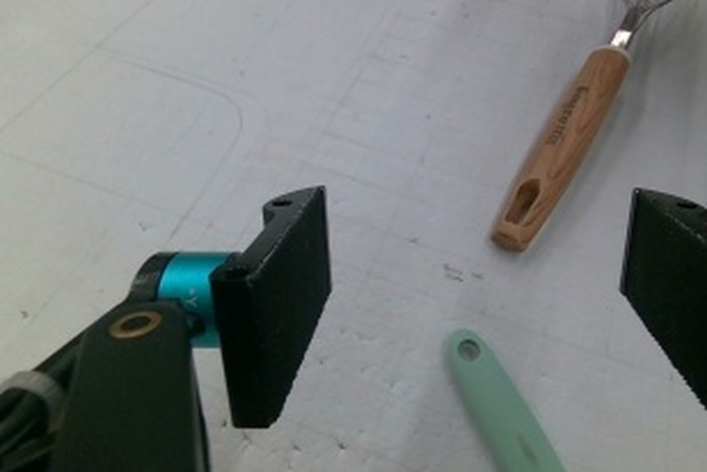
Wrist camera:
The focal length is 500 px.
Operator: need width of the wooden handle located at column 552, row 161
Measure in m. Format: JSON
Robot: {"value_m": 0.02}
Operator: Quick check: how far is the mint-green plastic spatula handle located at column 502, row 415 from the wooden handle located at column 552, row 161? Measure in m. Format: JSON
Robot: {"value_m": 0.10}
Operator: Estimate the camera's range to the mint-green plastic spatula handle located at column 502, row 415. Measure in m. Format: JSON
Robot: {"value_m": 0.17}
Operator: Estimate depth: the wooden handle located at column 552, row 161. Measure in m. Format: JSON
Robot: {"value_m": 0.21}
